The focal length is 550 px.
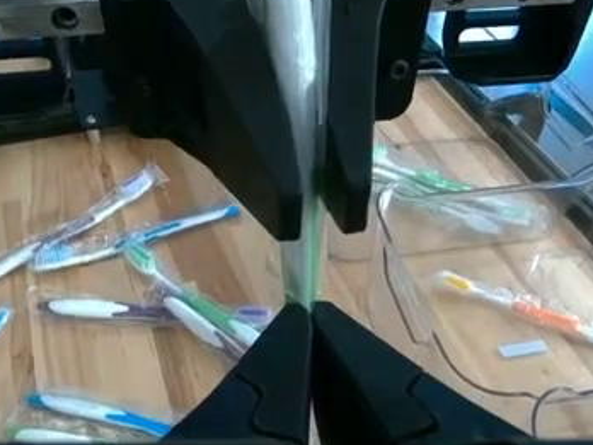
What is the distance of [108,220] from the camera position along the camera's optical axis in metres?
0.484

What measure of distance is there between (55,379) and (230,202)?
0.719 feet

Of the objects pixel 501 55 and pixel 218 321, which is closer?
pixel 501 55

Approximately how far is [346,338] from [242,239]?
0.406 meters

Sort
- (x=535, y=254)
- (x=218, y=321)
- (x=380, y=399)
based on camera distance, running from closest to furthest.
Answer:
(x=380, y=399), (x=218, y=321), (x=535, y=254)

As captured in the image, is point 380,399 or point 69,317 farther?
point 69,317

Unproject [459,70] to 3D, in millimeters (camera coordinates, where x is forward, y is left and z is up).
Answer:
(166, -48, 45)

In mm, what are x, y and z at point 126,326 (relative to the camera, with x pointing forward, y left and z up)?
(417, 131, -80)

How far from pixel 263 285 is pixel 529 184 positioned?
28.9 cm

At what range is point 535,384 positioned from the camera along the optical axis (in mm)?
423

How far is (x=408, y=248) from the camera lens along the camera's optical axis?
0.502 meters

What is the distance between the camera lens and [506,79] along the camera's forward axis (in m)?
0.164

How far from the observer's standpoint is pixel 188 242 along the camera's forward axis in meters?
0.479

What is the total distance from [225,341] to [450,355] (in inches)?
6.84

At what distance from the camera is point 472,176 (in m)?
0.574

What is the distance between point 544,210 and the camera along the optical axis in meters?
0.538

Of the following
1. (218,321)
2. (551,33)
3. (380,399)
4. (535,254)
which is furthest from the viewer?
(535,254)

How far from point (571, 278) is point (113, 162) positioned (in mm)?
438

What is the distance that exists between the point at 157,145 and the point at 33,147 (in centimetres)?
12.4

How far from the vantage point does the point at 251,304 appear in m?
0.443

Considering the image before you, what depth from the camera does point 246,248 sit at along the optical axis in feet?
1.585

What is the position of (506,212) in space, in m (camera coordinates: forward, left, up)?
(0.526, -0.195, 0.009)

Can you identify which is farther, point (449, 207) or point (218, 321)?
point (449, 207)
